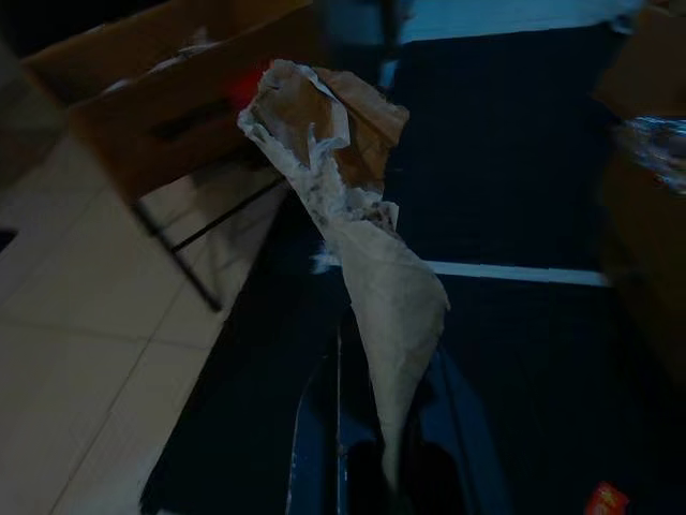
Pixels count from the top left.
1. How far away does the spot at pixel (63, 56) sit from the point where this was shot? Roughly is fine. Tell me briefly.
From the viewpoint of this photo, the spot at pixel (63, 56) is 85 centimetres away.
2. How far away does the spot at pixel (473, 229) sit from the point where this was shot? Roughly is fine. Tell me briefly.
From the viewpoint of this photo, the spot at pixel (473, 229) is 108 centimetres away.
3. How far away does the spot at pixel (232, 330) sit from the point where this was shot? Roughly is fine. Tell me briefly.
From the viewpoint of this photo, the spot at pixel (232, 330) is 101 centimetres away.
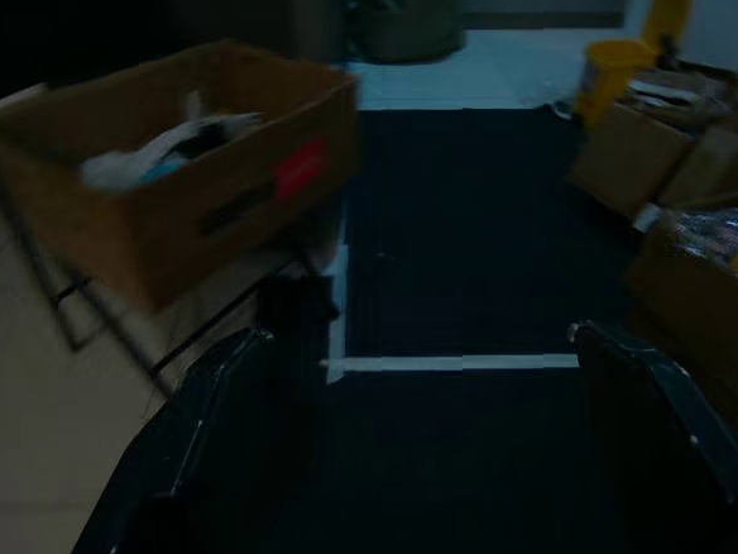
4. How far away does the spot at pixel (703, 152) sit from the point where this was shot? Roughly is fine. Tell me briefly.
From the viewpoint of this photo, the spot at pixel (703, 152) is 121 centimetres away.
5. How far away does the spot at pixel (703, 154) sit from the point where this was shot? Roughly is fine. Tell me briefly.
From the viewpoint of this photo, the spot at pixel (703, 154) is 121 centimetres away.
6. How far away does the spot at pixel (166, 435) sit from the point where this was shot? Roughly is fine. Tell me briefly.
From the viewpoint of this photo, the spot at pixel (166, 435) is 7 centimetres away.
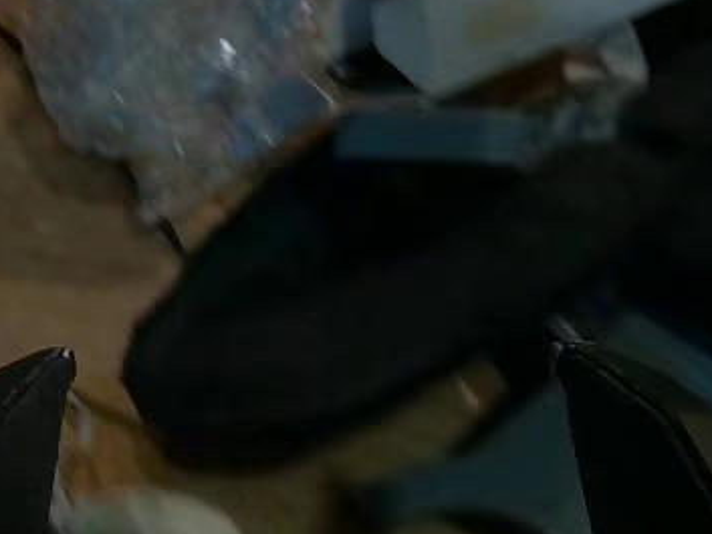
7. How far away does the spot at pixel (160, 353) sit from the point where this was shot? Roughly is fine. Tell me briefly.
From the viewpoint of this photo, the spot at pixel (160, 353) is 17 centimetres away.
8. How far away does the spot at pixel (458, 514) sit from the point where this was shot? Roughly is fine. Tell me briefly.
From the viewpoint of this photo, the spot at pixel (458, 514) is 16 centimetres away.
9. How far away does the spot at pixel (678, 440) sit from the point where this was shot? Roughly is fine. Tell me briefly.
From the viewpoint of this photo, the spot at pixel (678, 440) is 8 centimetres away.
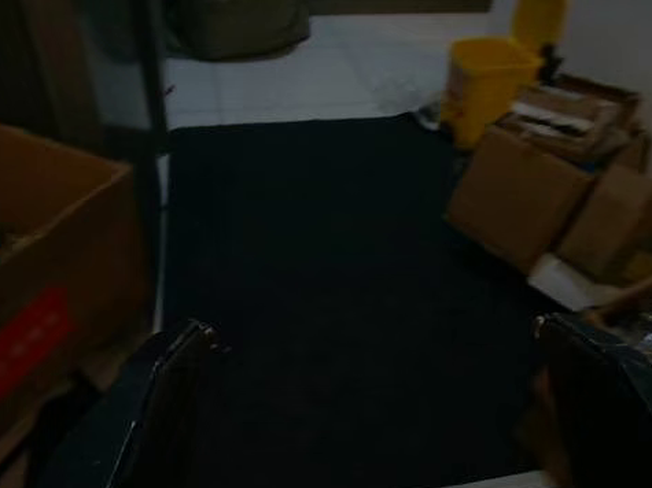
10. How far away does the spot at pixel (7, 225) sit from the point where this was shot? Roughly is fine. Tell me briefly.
From the viewpoint of this photo, the spot at pixel (7, 225) is 73 centimetres away.
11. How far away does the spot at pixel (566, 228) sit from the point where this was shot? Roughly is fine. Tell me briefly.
From the viewpoint of this photo, the spot at pixel (566, 228) is 116 centimetres away.
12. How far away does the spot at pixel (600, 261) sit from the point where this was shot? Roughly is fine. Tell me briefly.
From the viewpoint of this photo, the spot at pixel (600, 261) is 107 centimetres away.
